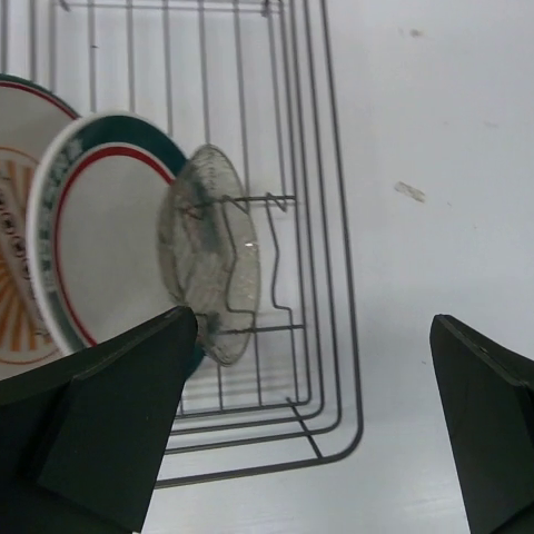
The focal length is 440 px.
Measured sideways from the fingers, the position of the translucent grey plate at pixel <208, 245> is 4 inches left.
Measured along the approach axis, the fingertips are short of the translucent grey plate at pixel <208, 245> by 6 inches.
